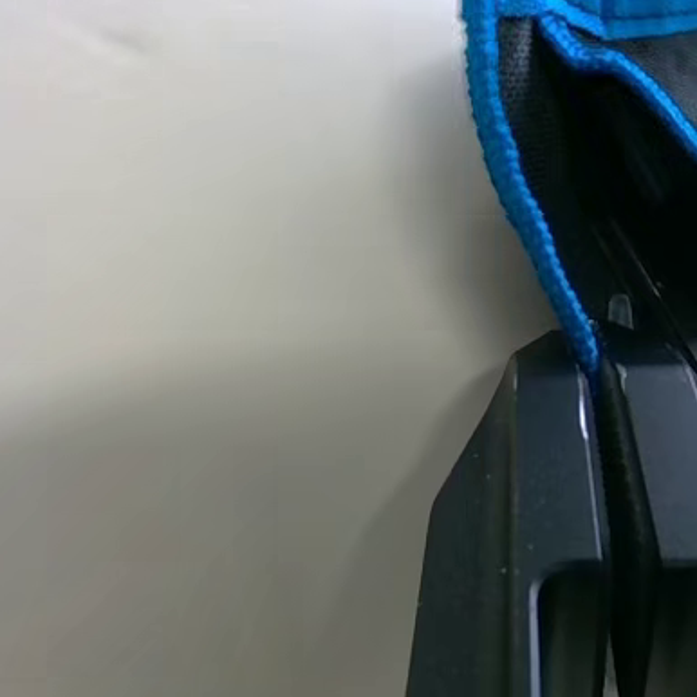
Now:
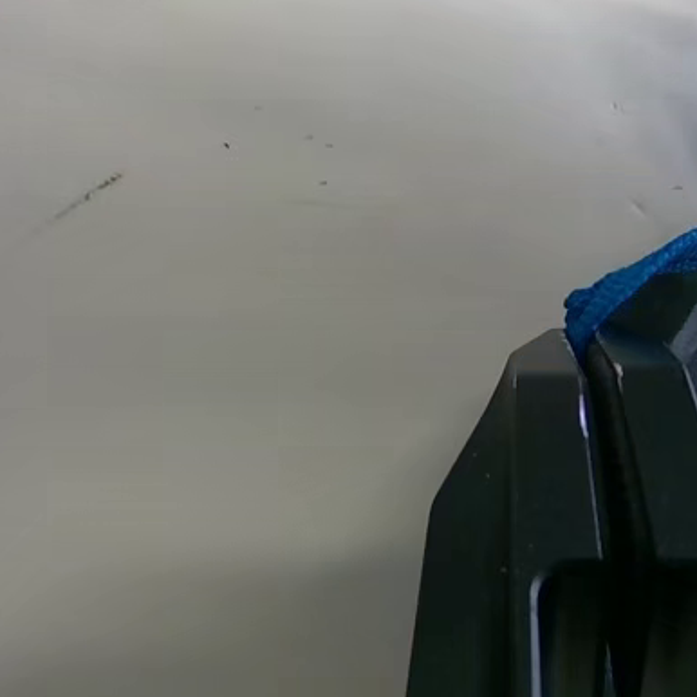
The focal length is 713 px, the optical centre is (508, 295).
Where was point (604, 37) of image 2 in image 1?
out of view
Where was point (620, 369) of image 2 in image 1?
on the gripper
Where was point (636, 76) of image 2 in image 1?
out of view
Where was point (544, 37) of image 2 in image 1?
out of view
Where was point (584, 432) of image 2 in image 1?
on the gripper
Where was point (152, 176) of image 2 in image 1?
out of view
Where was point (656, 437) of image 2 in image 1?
on the gripper
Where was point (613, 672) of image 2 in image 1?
on the gripper
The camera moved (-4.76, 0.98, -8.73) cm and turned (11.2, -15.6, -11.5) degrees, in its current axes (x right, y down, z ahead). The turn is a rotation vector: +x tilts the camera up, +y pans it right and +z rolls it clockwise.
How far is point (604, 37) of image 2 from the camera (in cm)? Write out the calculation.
Same point in image 1: out of view, so can't triangulate
Depth by eye ≈ 21.2 cm
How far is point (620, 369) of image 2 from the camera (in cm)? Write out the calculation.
Same point in image 1: it moves with the camera, so can't triangulate
Depth by eye ≈ 7.4 cm
